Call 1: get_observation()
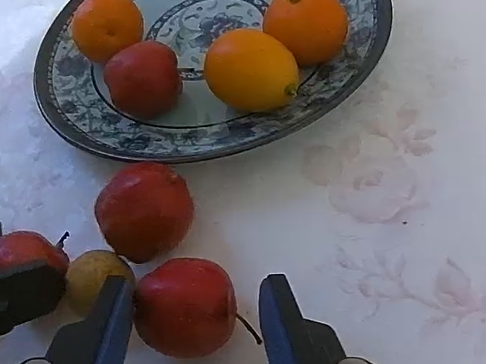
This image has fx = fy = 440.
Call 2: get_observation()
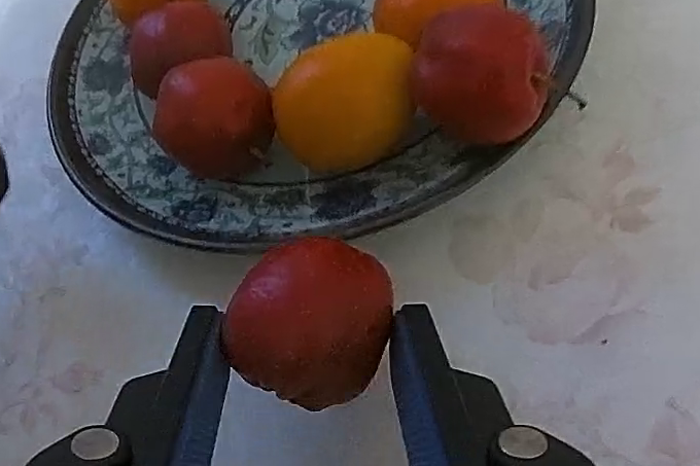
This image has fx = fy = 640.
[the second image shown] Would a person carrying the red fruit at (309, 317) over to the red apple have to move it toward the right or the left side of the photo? Left
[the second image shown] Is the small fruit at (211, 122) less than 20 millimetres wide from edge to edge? No
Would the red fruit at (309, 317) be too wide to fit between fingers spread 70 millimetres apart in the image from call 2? No
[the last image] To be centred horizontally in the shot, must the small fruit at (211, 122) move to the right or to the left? Right
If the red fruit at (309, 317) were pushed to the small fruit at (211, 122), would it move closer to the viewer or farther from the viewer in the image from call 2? Farther
